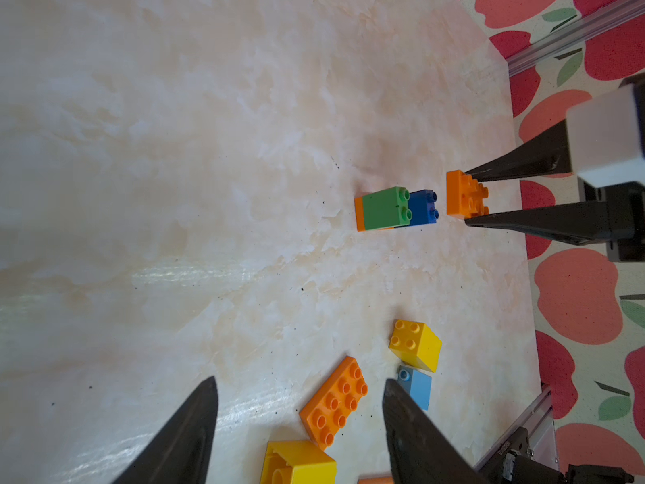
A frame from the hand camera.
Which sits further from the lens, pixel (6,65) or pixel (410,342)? Pixel (410,342)
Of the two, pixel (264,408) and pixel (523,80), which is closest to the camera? Pixel (264,408)
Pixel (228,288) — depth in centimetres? Approximately 18.0 centimeters
